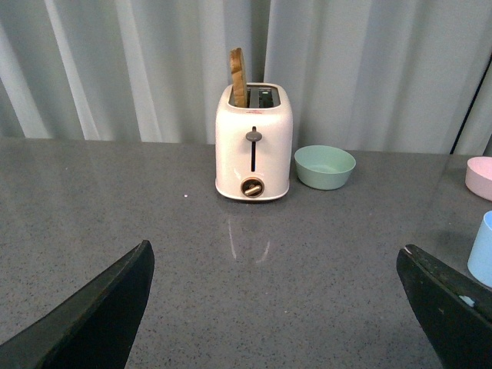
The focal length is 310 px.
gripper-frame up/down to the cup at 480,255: 21 cm down
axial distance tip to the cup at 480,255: 23 cm
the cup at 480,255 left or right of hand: Right
